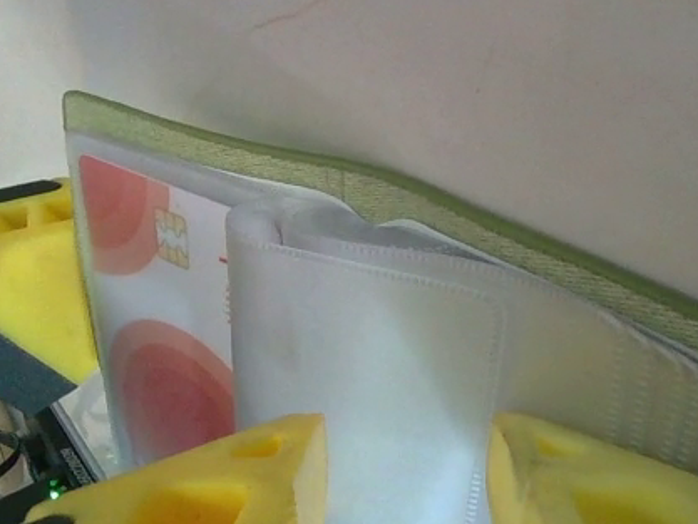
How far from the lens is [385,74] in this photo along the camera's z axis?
0.100m

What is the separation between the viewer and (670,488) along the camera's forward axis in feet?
0.229

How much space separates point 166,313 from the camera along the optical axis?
0.450 ft

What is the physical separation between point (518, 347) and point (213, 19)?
0.307 ft

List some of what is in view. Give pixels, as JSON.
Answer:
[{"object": "clear sleeves", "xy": [372, 360]}]

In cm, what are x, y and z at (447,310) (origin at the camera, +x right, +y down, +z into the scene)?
(1.4, 0.7, 9.3)

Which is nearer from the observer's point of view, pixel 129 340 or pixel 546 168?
pixel 546 168

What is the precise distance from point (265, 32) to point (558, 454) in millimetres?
89

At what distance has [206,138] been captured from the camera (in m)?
0.115

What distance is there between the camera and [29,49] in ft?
0.832

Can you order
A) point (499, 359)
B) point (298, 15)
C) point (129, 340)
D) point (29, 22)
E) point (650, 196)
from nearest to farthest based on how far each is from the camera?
point (650, 196) < point (499, 359) < point (298, 15) < point (129, 340) < point (29, 22)

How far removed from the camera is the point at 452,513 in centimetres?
10.4

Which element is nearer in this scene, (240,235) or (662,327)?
(662,327)

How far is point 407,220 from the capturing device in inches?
4.03

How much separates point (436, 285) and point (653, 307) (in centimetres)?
3.0

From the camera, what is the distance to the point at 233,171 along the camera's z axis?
114 millimetres

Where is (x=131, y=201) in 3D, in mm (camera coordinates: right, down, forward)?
(-42, -12, 131)

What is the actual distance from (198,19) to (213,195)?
4.9 cm
